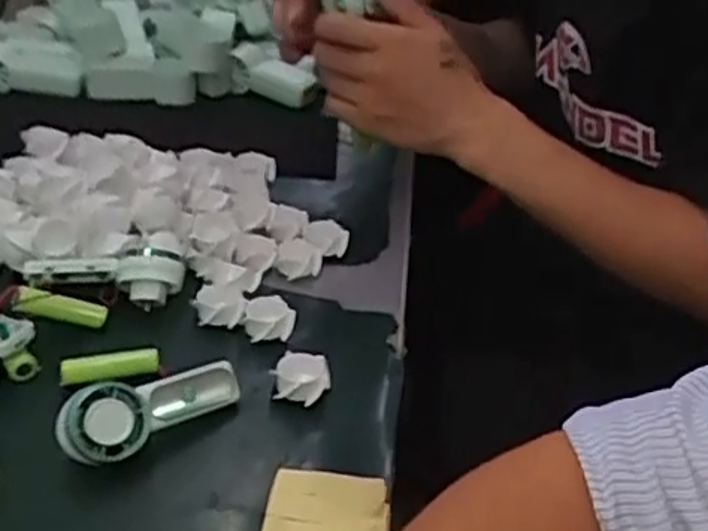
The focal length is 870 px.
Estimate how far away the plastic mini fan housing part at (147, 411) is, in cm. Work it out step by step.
Endpoints: (55, 430), (240, 397)
Actual size ≈ 9.8 cm
Size in pixels = √((240 − 55)² + (430 − 397)²) = 188 px
Distance = focal length × actual size ÷ size in pixels = 870 × 9.8 ÷ 188 = 45.4 cm
